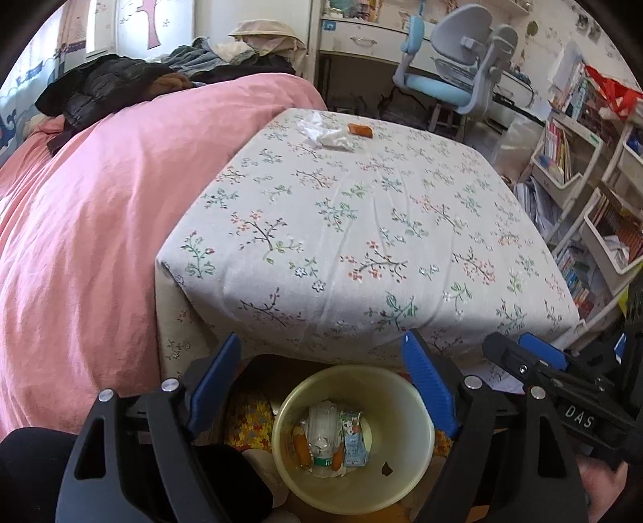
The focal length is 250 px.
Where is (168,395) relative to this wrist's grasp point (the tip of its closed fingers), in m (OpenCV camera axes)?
(-0.050, 0.007, -0.068)

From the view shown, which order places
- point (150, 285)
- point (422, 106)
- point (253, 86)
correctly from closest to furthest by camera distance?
point (150, 285), point (253, 86), point (422, 106)

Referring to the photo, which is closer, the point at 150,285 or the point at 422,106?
the point at 150,285

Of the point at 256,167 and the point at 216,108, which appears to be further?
the point at 216,108

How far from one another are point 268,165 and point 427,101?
64.91 inches

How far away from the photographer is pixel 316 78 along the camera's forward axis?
1004 millimetres

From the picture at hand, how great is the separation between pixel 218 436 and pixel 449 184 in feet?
1.938

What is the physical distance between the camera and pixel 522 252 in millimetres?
247

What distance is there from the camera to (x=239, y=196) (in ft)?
0.827

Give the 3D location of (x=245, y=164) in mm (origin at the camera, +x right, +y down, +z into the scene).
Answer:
(-101, -142, 299)

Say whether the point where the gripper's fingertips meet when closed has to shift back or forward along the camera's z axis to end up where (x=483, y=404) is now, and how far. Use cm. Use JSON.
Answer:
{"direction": "back", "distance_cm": 7.2}

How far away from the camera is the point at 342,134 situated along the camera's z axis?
1.117 feet

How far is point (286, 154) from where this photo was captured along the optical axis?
33.1 cm

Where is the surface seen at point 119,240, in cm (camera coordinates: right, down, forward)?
(-19.3, -2.8, 17.6)

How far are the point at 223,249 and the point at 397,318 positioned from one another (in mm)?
153

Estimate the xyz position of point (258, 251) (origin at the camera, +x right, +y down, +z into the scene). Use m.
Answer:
(-0.052, -0.016, 0.200)

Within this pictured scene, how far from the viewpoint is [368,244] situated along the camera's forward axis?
0.731 feet

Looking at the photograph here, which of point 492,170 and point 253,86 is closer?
point 492,170

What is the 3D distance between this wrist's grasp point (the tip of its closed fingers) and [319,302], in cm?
5.8

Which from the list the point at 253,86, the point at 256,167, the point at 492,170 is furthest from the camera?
the point at 253,86

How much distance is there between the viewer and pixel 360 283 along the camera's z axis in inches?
7.48

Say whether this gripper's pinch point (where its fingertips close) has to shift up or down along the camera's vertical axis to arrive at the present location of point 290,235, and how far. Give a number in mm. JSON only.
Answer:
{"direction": "up", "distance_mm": 66}

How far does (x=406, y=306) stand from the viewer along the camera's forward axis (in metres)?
0.186

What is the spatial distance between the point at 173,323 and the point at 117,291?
6.5 centimetres

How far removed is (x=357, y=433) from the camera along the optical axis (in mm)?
398

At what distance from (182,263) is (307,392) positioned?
0.780 ft

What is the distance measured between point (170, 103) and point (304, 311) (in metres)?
0.543
